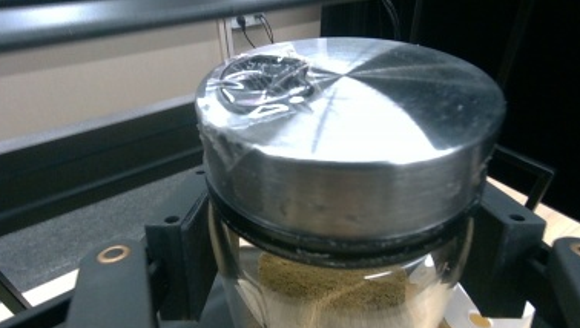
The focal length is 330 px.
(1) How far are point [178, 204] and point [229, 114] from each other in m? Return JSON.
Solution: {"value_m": 0.029}
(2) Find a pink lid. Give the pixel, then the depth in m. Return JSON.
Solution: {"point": null, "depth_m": null}
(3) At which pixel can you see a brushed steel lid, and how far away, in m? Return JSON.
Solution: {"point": [352, 127], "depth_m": 0.057}
